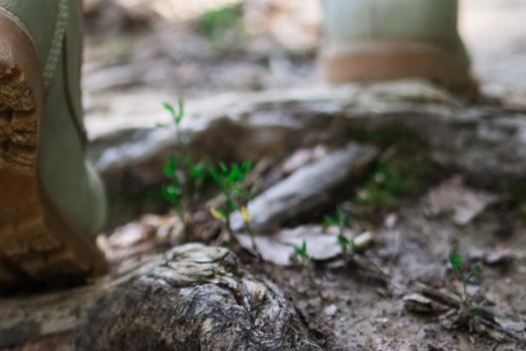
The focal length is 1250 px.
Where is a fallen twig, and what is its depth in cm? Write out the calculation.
Pixel: (307, 188)
Opposite edges: (234, 230), (376, 149)
Size in the image = √((376 - 234)² + (230 - 149)²) = 163 px
Physical size ≈ 9.2 cm
Depth = focal length × physical size / size in the image = 1250 × 9.2 / 163 = 70.6 cm
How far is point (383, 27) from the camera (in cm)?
78.5
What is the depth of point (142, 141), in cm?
78.8
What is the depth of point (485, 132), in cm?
73.4
